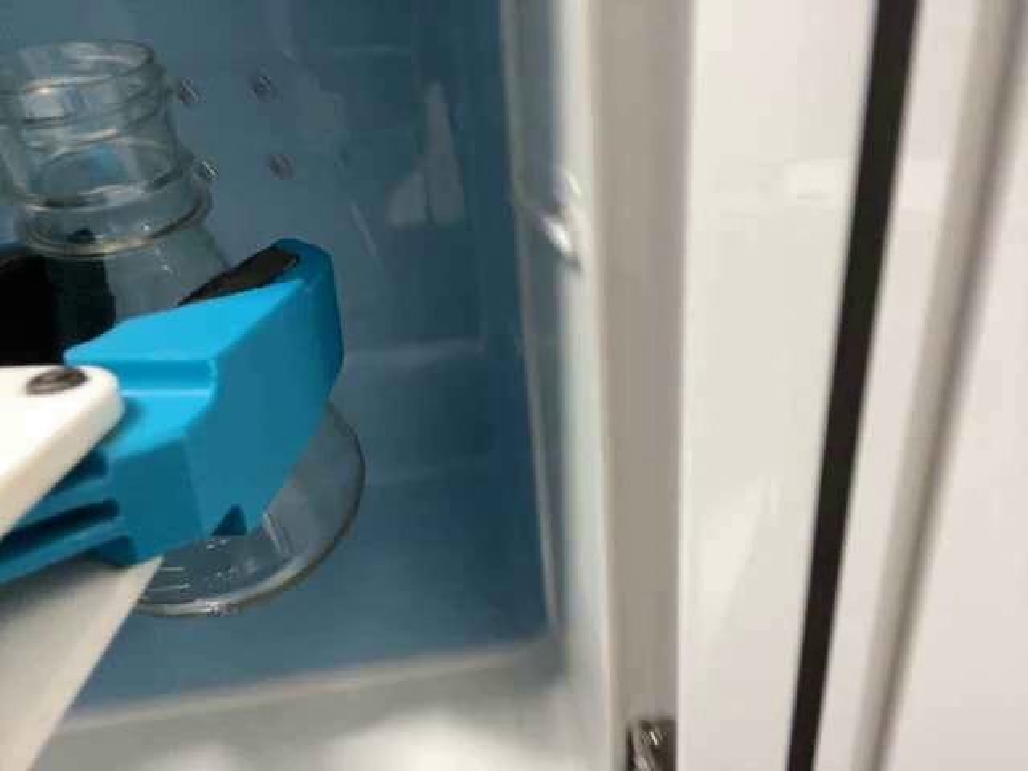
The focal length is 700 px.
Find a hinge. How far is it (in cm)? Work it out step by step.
Position in the image: (651, 734)
Endpoints: (628, 743), (673, 743)
Apparent span = 673 - 628 = 45 px
Actual span: about 1.1 cm
Depth = focal length * actual span / apparent span = 700 * 1.1 / 45 = 17.1 cm
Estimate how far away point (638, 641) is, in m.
0.155
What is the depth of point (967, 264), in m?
0.082
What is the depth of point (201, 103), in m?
0.284
